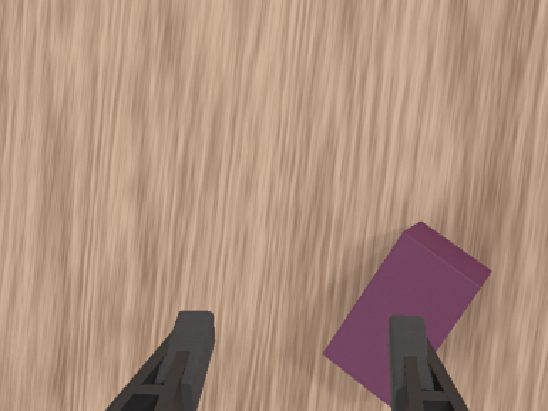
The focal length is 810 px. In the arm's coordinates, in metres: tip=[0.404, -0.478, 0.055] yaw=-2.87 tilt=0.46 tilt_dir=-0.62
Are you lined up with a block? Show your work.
Block: at (406, 289)
Going straight down, the gripper lands at: (378, 273)
Offset right in the image ≈ 0.009 m
Offset up in the image ≈ -0.005 m
Image right, in the arm's axes = (cos(yaw), sin(yaw)) = (cos(-2.87), sin(-2.87)) = (-0.963, -0.268)
Image up, in the arm's axes = (-sin(yaw), cos(yaw)) = (0.268, -0.963)
Move = offset right · image right + offset up · image up = 0.009 · (-0.963, -0.268) + (-0.005) · (0.268, -0.963) = (-0.010, 0.002) m
Goal = tip + move = (0.404, -0.478) + (-0.010, 0.002) = (0.394, -0.476) m
Length of the move = √((-0.010)² + 0.002²) = 0.010 m
Lined up (within 0.02 m)? 0.010 < 0.02, so yes
